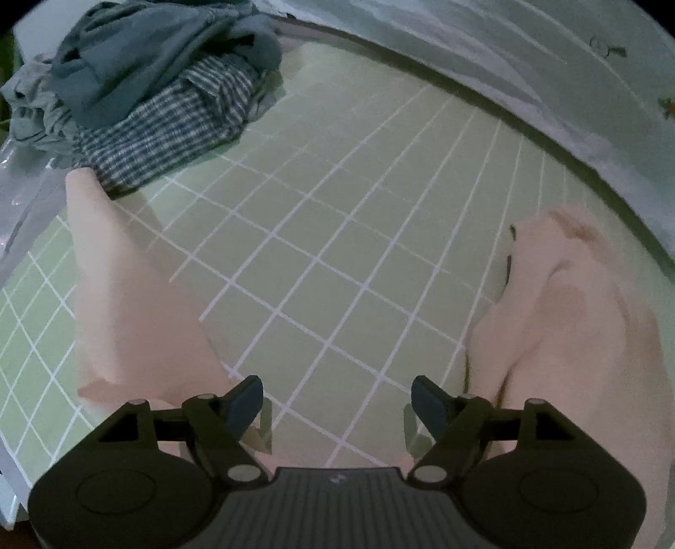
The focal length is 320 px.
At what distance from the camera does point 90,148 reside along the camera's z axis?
8.04 inches

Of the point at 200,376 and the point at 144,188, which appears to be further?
the point at 144,188

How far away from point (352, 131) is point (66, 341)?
315 mm

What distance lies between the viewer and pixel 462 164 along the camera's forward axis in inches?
11.06

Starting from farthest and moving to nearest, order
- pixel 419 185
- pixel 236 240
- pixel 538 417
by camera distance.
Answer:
1. pixel 419 185
2. pixel 236 240
3. pixel 538 417

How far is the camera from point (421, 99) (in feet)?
1.090

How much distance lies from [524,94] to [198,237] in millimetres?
442

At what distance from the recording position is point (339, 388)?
18.1 cm

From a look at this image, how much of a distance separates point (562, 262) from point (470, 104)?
0.884 ft

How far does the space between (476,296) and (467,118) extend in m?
0.272

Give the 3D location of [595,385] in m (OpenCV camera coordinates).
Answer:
(0.221, 0.064, 0.196)

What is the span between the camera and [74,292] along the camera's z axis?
18.8 cm

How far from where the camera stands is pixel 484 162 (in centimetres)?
29.0

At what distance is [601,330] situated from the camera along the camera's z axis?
0.722ft

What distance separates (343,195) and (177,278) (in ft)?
0.464

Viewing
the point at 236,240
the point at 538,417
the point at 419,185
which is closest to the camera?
the point at 538,417

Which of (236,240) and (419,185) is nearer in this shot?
(236,240)

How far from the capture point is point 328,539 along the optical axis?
43 mm

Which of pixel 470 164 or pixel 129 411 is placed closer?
pixel 129 411

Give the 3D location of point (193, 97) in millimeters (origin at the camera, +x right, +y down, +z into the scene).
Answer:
(-125, -188, 215)

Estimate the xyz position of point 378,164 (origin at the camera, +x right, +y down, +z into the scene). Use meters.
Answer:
(0.040, -0.131, 0.264)

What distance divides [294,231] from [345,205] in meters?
0.047

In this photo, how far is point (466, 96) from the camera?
1.193 feet
